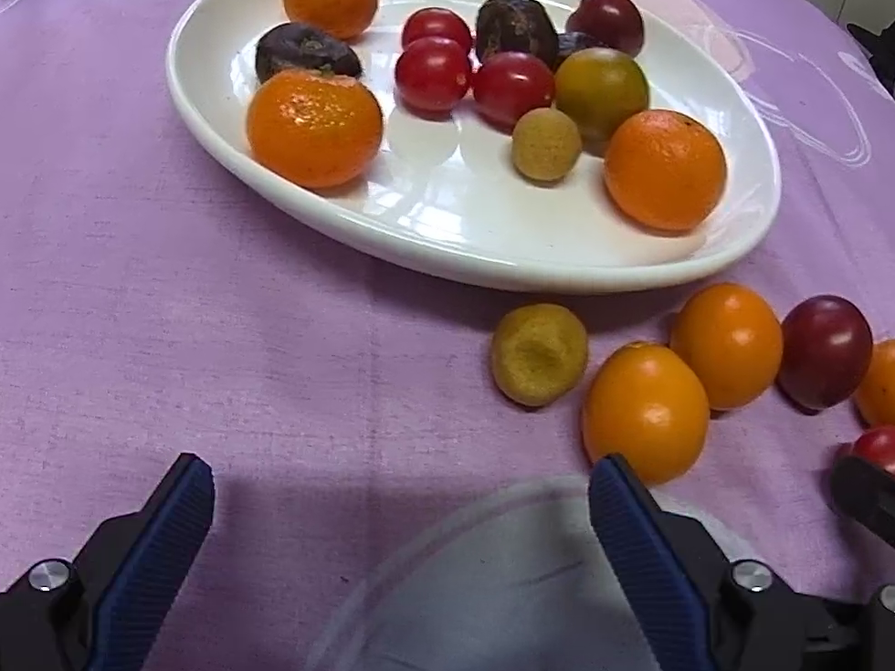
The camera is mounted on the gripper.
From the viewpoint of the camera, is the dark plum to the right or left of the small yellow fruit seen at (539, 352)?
Right.
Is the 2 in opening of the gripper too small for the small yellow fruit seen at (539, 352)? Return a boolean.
False
